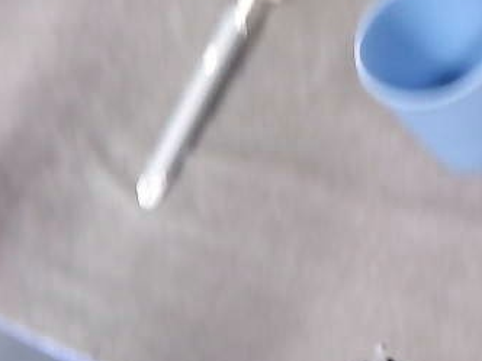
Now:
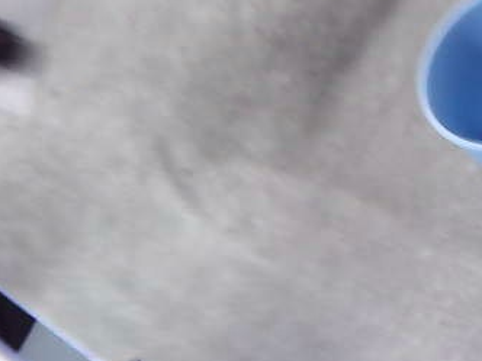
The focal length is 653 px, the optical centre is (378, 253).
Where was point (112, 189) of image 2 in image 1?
[47, 181]
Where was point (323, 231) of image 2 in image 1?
[264, 204]
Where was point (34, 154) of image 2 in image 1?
out of view
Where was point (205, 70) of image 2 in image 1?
[137, 68]
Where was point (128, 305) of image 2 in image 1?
[72, 288]
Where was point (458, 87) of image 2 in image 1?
[387, 62]
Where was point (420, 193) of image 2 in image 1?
[352, 165]
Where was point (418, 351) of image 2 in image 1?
[360, 299]
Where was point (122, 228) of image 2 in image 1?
[60, 217]
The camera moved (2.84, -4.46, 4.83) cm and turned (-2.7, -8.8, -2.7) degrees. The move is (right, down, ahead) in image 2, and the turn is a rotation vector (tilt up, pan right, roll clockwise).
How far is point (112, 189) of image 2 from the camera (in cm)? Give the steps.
In image 1: (47, 181)
Lens distortion: small
With the camera's turn undone = (47, 181) rotated by (2.7, 8.8, 2.7) degrees = (167, 143)
Disparity in x = 167 − 112 = 55 px
Pixels from centre = 167 − 378 = -211 px
Depth = (focal length × move right − pixels from centre × move ahead) / disparity = (653 × 2.84 − (-211) × 4.83) / 55 = (1854.52 − (-1019.13)) / 55 = 2873.65 / 55 = 52.2 cm
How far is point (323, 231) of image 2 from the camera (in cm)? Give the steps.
In image 1: (264, 204)
Lens distortion: small
With the camera's turn undone = (264, 204) rotated by (2.7, 8.8, 2.7) degrees = (368, 171)
Disparity in y = 171 − 231 = -60 px
Pixels from centre = 171 − 253 = -82 px
Depth = (focal length × move down − pixels from centre × move ahead) / disparity = (653 × (-4.46) − (-82) × 4.83) / (-60) = (-2912.38 − (-396.06)) / (-60) = -2516.32 / (-60) = 41.9 cm
